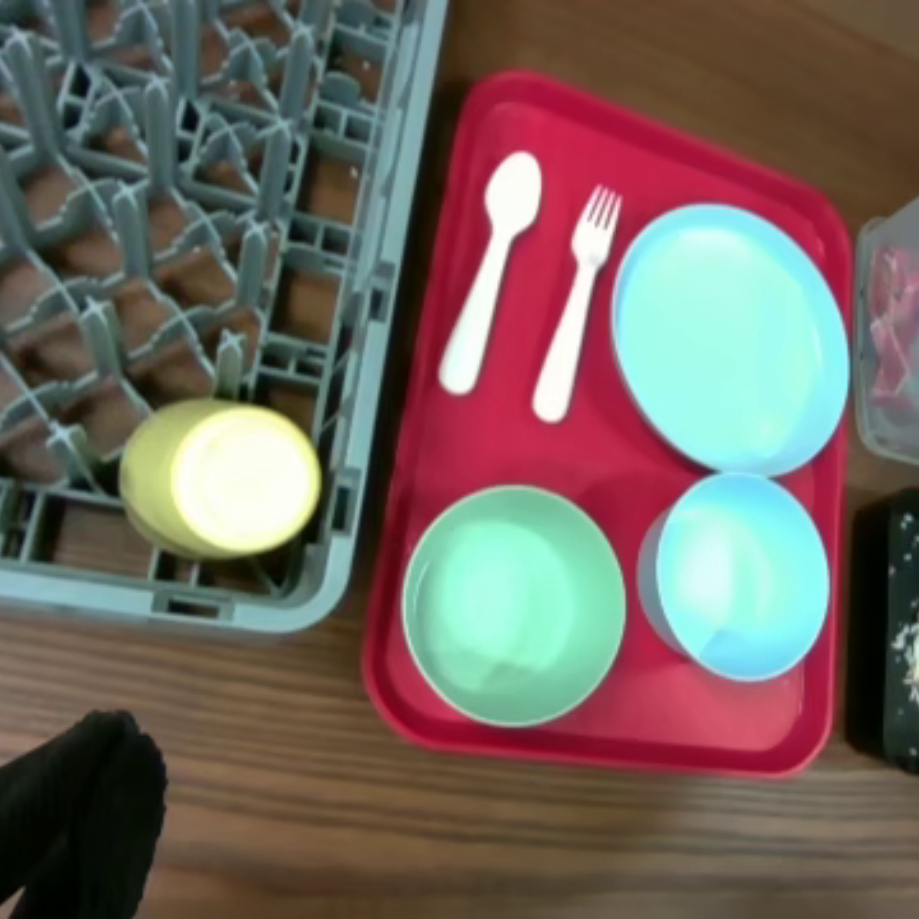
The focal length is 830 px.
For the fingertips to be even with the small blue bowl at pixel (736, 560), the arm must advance 36.8 cm.
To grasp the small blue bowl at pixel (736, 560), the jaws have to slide right.
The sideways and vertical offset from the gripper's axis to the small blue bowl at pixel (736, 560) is 11.1 cm right and 21.2 cm down.
